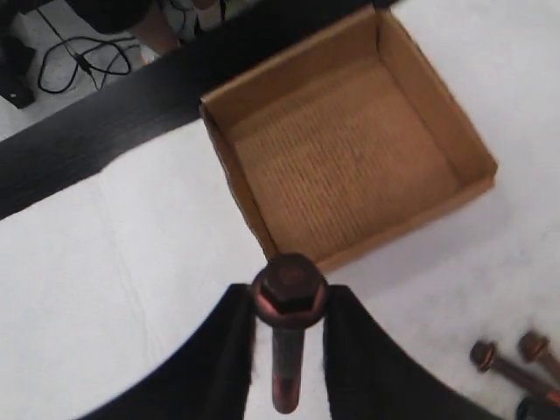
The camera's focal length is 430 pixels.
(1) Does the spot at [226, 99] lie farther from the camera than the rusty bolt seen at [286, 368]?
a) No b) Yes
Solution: b) Yes
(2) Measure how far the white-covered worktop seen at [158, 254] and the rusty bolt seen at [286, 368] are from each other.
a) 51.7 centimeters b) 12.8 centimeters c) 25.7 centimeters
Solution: c) 25.7 centimeters
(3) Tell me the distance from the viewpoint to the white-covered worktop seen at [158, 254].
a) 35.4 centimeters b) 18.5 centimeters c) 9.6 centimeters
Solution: a) 35.4 centimeters
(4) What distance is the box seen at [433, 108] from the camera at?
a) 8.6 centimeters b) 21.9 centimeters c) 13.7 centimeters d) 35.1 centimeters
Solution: d) 35.1 centimeters
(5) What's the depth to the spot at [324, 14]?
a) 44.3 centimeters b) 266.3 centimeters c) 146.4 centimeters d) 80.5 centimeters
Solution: a) 44.3 centimeters
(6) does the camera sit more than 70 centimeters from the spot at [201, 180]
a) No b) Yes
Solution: a) No
